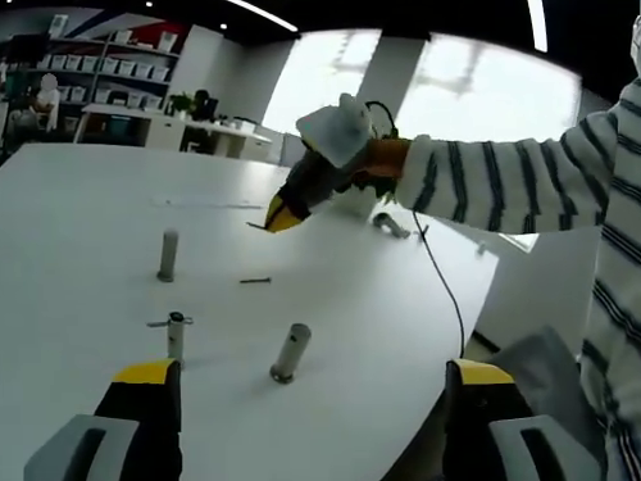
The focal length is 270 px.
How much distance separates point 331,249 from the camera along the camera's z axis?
2.009ft

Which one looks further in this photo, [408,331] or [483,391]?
[408,331]

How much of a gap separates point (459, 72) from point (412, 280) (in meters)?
2.685

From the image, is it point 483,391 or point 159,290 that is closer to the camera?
point 483,391

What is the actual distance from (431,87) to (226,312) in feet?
9.729

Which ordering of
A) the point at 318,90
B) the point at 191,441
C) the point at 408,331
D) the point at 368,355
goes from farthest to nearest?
the point at 318,90
the point at 408,331
the point at 368,355
the point at 191,441

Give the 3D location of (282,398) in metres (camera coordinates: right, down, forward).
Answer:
(-0.034, 0.149, 0.224)

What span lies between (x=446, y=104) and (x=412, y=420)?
2839 mm

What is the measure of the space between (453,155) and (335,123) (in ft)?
0.510

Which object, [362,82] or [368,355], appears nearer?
[368,355]

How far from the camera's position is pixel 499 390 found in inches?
2.93

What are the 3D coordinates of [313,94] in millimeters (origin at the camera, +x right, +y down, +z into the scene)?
(-81, -2087, 3478)

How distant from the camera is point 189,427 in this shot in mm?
157

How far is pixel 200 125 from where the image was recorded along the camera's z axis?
280.6cm

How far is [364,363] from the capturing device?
308 millimetres

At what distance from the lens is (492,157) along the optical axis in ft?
0.930

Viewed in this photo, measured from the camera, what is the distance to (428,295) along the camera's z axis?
574 millimetres

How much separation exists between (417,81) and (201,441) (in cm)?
319.3

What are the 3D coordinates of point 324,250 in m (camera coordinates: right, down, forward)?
(0.010, 0.022, 0.591)

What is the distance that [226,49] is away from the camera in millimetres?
4292

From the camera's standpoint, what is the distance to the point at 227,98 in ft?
16.012

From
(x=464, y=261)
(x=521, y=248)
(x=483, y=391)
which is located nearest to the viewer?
(x=483, y=391)

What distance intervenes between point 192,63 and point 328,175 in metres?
5.503
